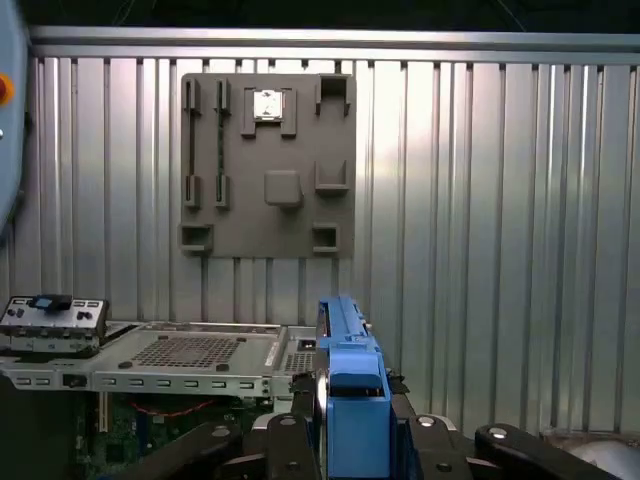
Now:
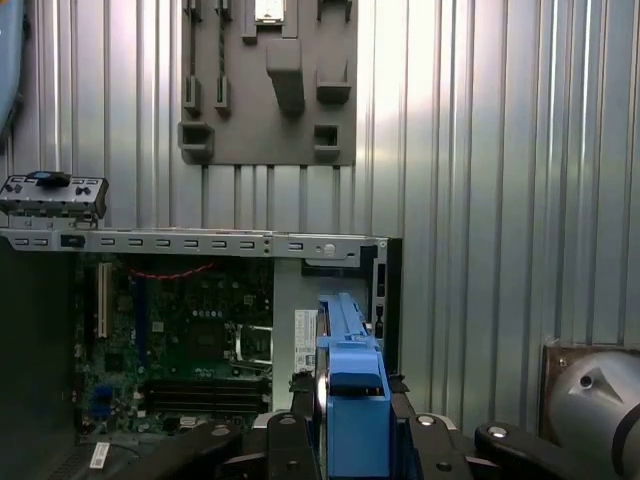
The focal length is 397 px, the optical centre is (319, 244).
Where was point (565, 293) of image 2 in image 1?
[561, 382]
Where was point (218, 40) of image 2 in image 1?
[217, 138]
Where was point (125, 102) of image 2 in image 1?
[125, 195]
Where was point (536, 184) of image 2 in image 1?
[533, 275]
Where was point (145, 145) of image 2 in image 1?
[145, 236]
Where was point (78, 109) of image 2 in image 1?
[78, 201]
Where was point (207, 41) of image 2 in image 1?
[206, 136]
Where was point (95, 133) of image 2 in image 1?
[95, 225]
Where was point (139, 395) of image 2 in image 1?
out of view
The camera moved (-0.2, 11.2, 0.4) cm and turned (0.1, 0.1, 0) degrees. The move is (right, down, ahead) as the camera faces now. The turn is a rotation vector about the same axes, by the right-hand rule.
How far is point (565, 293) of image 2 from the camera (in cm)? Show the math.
Same point in image 1: (561, 382)
Lens distortion: small
Without the rotation = (561, 382) rotated by (-0.1, -0.1, 0) degrees = (560, 383)
Disparity in y = 383 − 293 = 90 px
Pixels from centre = 383 − 244 = 139 px
Depth = (focal length × move down − pixels from centre × move ahead) / disparity = (397 × 11.2 − 139 × 0.4) / 90 = (4446.4 − 55.6) / 90 = 4390.8 / 90 = 48.8 cm
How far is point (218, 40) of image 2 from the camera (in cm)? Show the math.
Same point in image 1: (217, 138)
Lens distortion: small
Without the rotation = (217, 138) rotated by (-0.1, -0.1, 0) degrees = (216, 139)
Disparity in y = 139 − 40 = 99 px
Pixels from centre = 139 − 244 = -105 px
Depth = (focal length × move down − pixels from centre × move ahead) / disparity = (397 × 11.2 − (-105) × 0.4) / 99 = (4446.4 − (-42)) / 99 = 4488.4 / 99 = 45.3 cm
